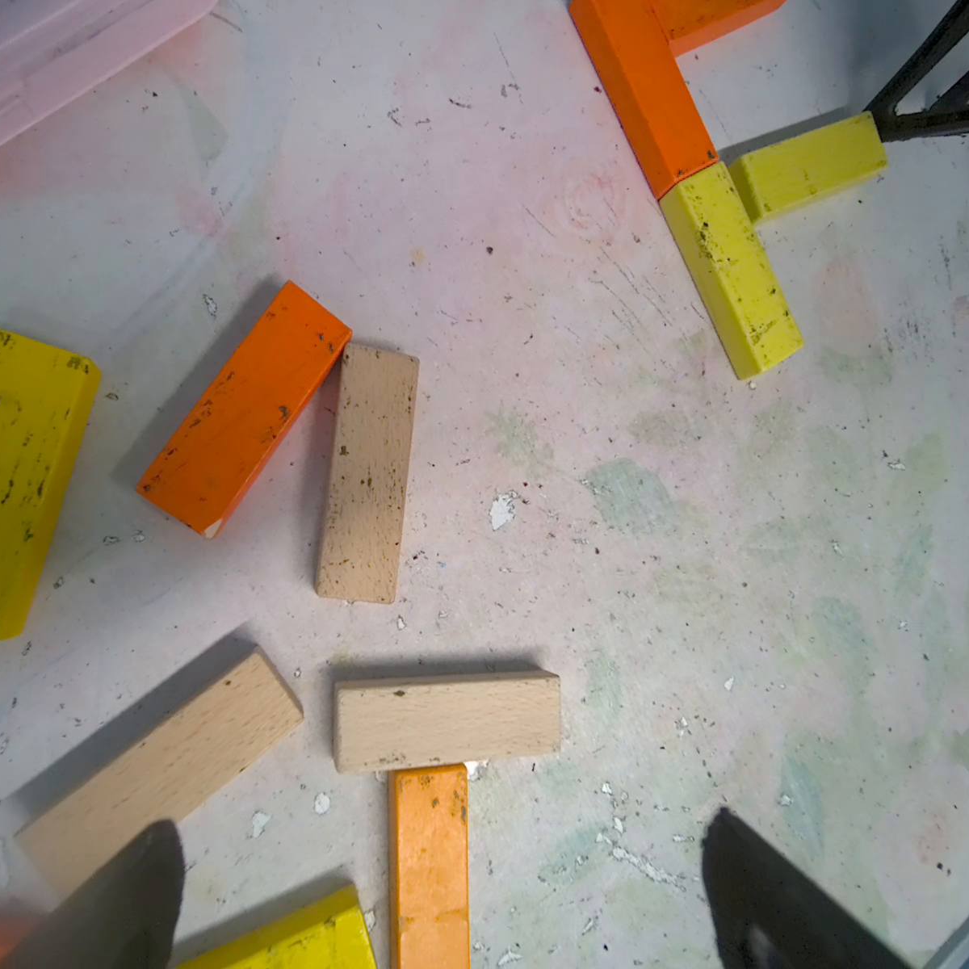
Prompt: I want to know how far the orange bar seen at 634,82 is from the camera. (Unit: m)
Response: 0.236

Prompt: From the tips of the fingers, how far forward along the approach axis is the orange block seen at 220,449 in m?
Response: 0.116

Prompt: Looking at the wrist feed, should the fingers be moved up or down to point at the orange block seen at 220,449?
Response: up

